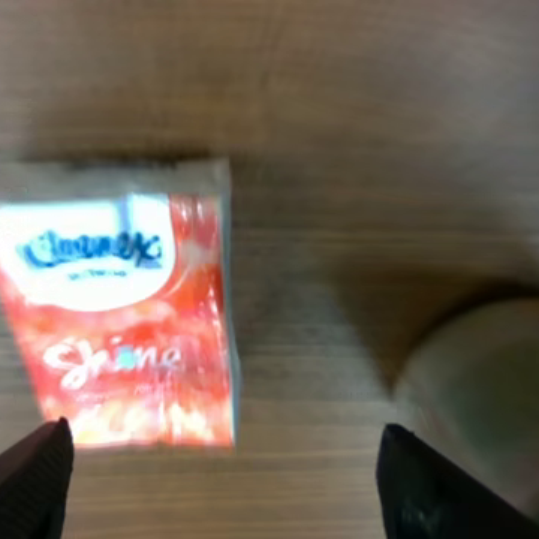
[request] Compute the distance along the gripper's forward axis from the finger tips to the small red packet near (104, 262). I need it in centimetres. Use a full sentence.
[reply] Projected onto the approach axis, the distance from the fingertips to the small red packet near (104, 262) comes to 2.2 cm.
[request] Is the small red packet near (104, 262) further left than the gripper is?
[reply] Yes
